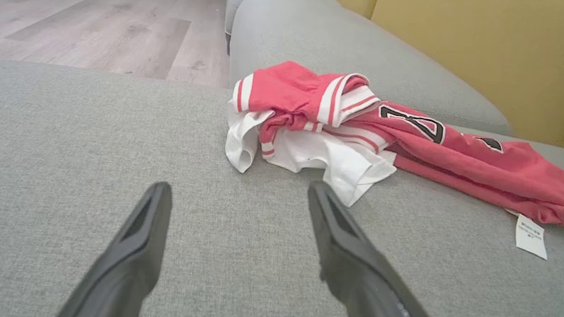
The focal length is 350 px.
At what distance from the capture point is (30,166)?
0.769 feet

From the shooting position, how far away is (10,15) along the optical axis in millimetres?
1603

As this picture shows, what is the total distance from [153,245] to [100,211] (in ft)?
0.541

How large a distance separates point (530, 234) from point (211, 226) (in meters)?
0.271

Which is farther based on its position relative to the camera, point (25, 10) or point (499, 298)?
point (25, 10)

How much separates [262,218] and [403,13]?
1394mm

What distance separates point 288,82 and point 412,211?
155 mm

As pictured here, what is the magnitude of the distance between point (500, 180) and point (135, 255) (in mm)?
338

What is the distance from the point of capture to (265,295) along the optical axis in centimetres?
20.2

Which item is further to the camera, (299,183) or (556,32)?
(556,32)

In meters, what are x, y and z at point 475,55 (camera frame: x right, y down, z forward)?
(0.517, -0.278, 0.994)

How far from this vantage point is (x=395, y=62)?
2.710 ft

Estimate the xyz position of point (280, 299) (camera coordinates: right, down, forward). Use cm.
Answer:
(-0.1, 8.3, 20.3)

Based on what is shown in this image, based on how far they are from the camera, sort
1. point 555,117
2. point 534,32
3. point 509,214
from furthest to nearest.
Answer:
point 534,32, point 555,117, point 509,214

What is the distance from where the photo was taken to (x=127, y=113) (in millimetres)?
330

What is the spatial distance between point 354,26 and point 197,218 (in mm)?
1056

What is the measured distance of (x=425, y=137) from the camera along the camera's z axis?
0.340 m

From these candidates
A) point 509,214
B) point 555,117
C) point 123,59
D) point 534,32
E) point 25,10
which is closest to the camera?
point 509,214

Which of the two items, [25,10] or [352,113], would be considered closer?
[352,113]

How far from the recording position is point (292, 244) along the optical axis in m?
0.238

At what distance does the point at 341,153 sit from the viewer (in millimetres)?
283

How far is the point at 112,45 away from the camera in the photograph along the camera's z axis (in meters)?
1.566

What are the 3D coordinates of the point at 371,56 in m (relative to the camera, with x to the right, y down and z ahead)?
(0.203, -0.236, 0.831)
